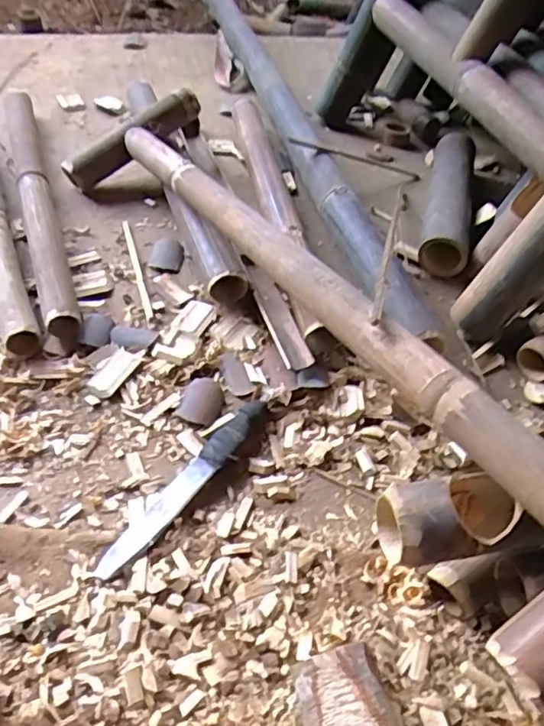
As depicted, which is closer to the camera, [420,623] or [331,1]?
[420,623]

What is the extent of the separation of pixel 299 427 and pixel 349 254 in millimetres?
278

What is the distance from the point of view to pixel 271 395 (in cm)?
69.4

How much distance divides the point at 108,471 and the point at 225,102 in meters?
0.88

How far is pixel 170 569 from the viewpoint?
1.821 feet

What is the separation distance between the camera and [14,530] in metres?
0.57

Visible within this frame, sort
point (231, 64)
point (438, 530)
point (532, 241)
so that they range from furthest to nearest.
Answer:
point (231, 64)
point (532, 241)
point (438, 530)

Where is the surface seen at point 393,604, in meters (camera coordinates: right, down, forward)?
(0.116, 0.229, 0.548)

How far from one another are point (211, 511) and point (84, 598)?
0.475 feet

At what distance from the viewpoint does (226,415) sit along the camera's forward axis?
0.68m

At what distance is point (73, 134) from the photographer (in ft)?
3.48

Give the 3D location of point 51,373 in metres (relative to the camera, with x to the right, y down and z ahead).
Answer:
(-0.265, 0.012, 0.695)

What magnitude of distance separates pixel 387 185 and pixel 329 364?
1.452 ft

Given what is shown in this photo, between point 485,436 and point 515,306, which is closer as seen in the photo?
point 485,436

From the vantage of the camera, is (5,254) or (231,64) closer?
(5,254)

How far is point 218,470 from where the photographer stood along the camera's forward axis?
24.65 inches

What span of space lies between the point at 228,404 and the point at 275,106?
67.5 centimetres

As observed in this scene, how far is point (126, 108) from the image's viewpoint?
1.11m

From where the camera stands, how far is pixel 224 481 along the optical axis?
62.8cm

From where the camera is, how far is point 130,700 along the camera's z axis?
484 mm

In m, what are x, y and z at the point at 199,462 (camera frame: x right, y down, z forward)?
(-0.078, 0.108, 0.628)

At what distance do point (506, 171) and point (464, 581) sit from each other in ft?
2.81

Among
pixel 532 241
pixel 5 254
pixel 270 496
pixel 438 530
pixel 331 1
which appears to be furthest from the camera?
pixel 331 1
